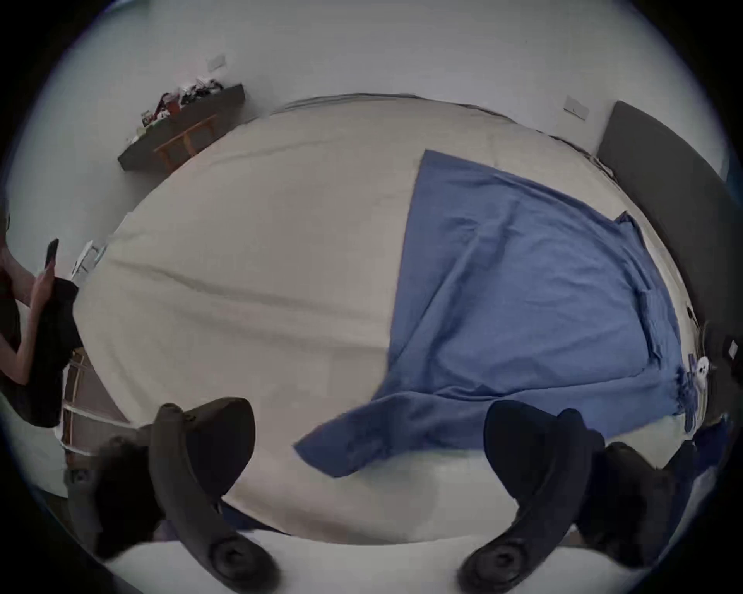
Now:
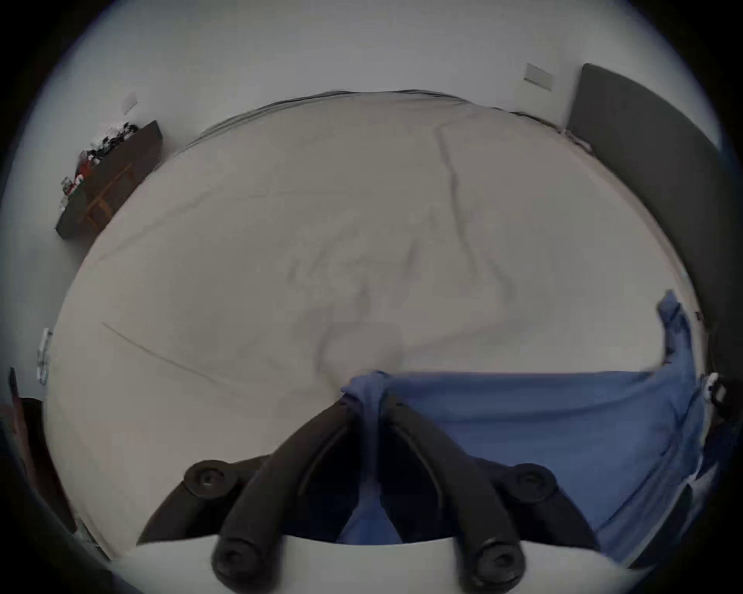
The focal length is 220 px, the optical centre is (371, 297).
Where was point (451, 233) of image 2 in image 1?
[500, 173]
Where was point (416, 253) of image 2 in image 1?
[485, 175]
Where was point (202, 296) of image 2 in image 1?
[373, 168]
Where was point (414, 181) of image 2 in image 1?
[481, 152]
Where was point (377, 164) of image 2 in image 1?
[459, 141]
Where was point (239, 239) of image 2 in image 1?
[390, 153]
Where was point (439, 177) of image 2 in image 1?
[494, 154]
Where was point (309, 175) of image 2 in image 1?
[421, 138]
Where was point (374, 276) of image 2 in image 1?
[467, 177]
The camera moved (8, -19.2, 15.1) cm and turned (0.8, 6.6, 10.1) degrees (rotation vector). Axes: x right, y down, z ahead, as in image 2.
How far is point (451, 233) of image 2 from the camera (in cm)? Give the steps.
In image 1: (500, 173)
Lens distortion: too large to triangulate
Estimated depth ≈ 18.1 cm
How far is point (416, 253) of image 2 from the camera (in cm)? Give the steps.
In image 1: (485, 175)
Lens distortion: too large to triangulate
Estimated depth ≈ 16.9 cm
